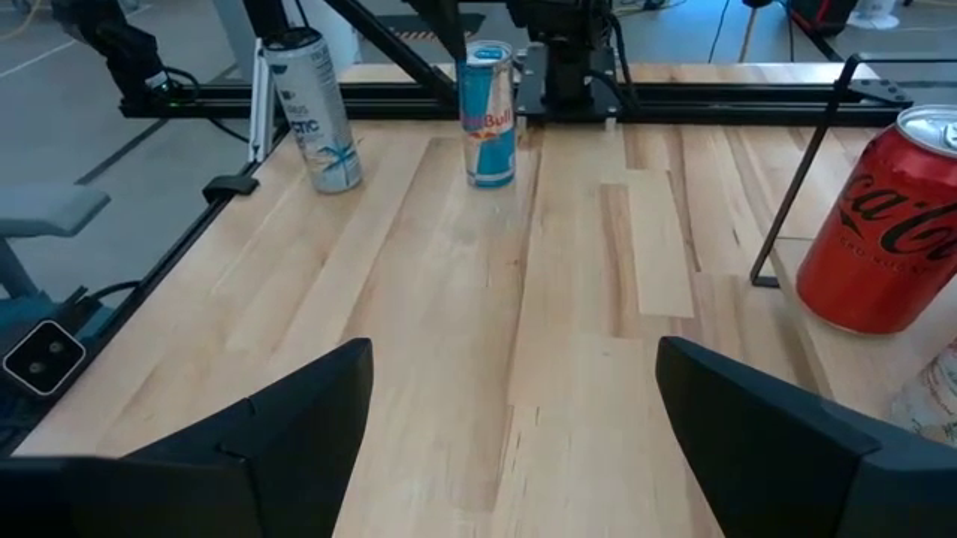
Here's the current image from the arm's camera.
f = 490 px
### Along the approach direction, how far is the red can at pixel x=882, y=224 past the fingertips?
That'd be 0.146 m.

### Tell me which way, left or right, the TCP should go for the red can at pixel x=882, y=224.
Easy: right.

